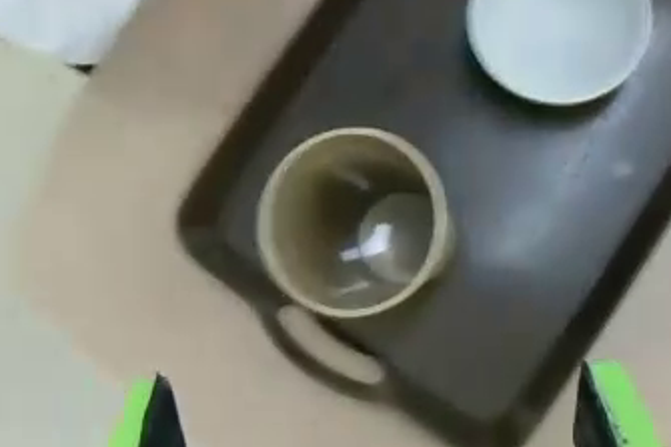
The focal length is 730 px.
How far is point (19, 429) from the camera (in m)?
1.38
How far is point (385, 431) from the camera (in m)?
0.48
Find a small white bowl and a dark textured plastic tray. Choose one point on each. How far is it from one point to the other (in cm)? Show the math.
Small white bowl: pixel (557, 7), depth ~ 46.9 cm
Dark textured plastic tray: pixel (561, 195), depth ~ 48.5 cm
Gap across the image ~ 12.5 cm
Depth gap = 48.5 - 46.9 = 1.6 cm
Straight-line distance = sqrt(gap across the image**2 + depth gap**2) = sqrt(12.5**2 + 1.6**2) = 12.6 cm
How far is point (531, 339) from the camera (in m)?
0.47
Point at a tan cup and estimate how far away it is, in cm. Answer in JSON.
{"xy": [317, 215], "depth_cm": 41.2}
